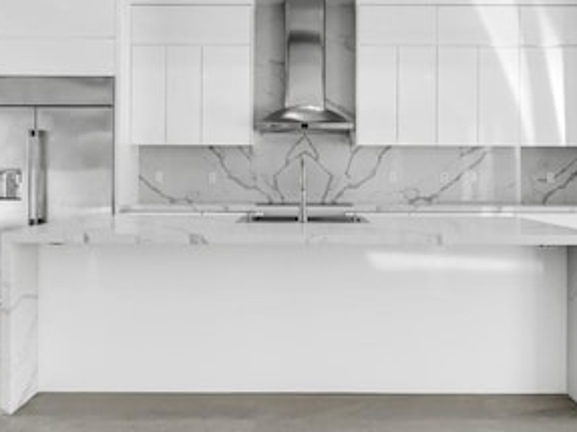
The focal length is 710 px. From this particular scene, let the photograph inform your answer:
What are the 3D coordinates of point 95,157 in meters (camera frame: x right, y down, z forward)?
(-1.51, -0.46, 5.56)

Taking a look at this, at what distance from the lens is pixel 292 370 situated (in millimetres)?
3423

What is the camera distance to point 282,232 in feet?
9.91

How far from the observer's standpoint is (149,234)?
2938 mm

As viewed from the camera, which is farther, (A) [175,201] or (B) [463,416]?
(A) [175,201]

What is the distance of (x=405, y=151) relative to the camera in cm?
628

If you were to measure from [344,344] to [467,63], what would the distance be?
329cm

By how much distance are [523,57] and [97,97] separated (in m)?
3.49

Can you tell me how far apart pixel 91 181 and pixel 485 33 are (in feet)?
11.3

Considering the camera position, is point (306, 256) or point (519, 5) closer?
point (306, 256)

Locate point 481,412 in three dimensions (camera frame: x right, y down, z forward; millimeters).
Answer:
(847, 857, 3154)

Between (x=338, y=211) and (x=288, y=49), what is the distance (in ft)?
4.87

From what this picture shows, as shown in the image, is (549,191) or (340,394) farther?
(549,191)

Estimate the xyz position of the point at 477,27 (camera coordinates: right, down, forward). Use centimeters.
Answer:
(158, -158, 579)

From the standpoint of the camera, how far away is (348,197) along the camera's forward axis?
6.30 m

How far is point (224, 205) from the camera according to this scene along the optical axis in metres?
5.80

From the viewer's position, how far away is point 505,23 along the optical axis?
19.0 ft

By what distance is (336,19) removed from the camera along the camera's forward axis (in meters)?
6.16

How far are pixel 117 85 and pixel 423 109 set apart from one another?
250cm

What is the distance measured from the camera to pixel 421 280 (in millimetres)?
3357

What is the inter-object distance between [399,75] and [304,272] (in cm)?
299
